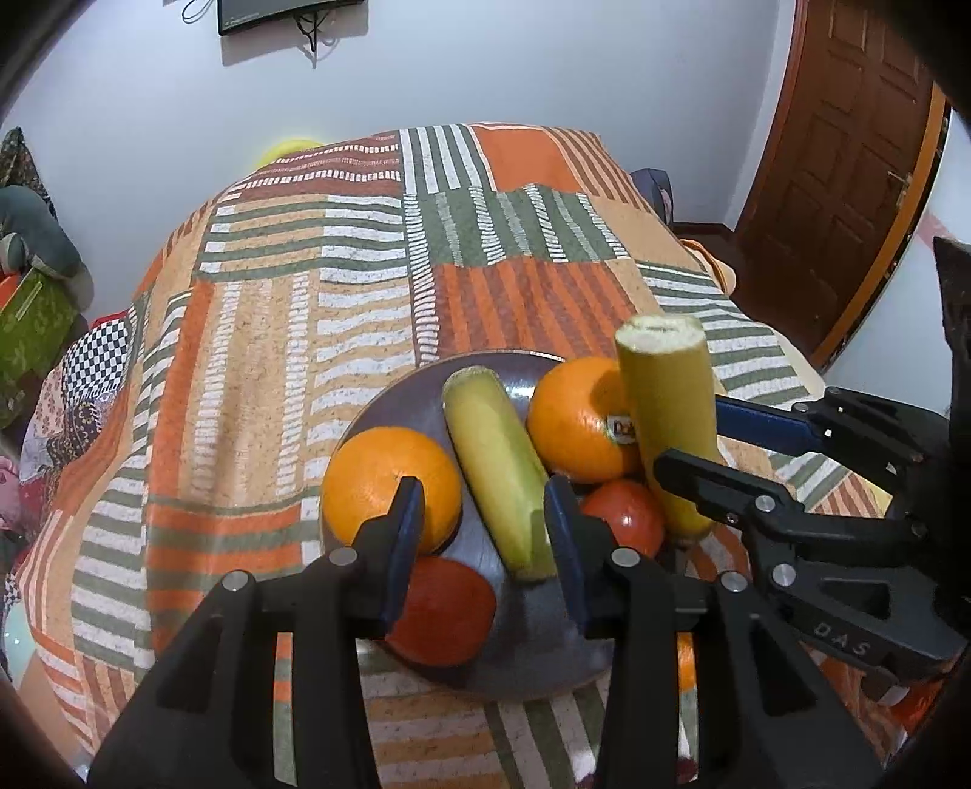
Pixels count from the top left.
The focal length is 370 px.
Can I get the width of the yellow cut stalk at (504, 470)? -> About 3.5cm
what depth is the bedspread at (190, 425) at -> About 17.9cm
